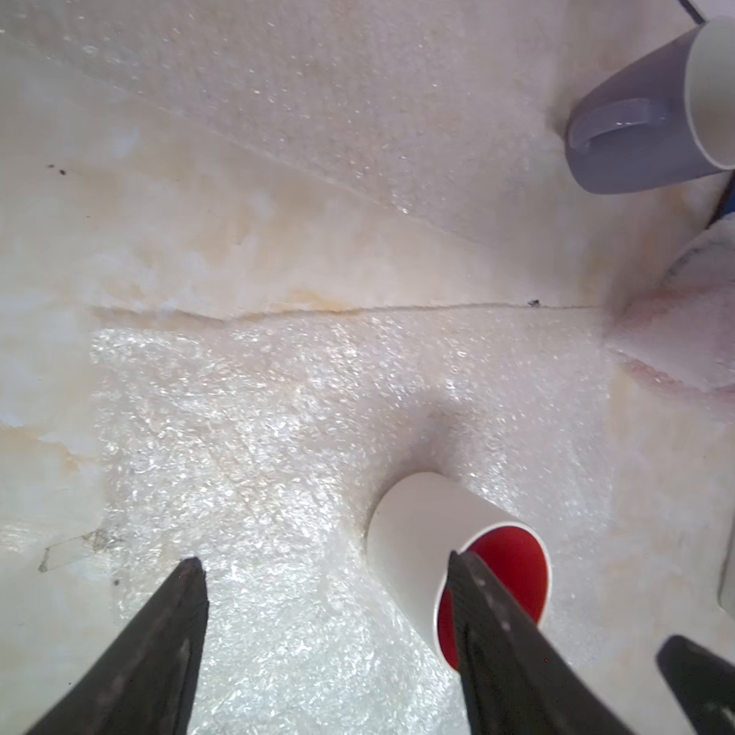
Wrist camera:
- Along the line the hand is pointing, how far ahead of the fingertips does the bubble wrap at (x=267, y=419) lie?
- 147mm.
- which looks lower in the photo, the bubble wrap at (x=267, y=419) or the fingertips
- The fingertips.
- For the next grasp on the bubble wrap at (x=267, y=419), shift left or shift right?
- Left.
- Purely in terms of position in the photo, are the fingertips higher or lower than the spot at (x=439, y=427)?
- Lower.
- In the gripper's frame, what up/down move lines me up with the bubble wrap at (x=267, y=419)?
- Down 58mm.
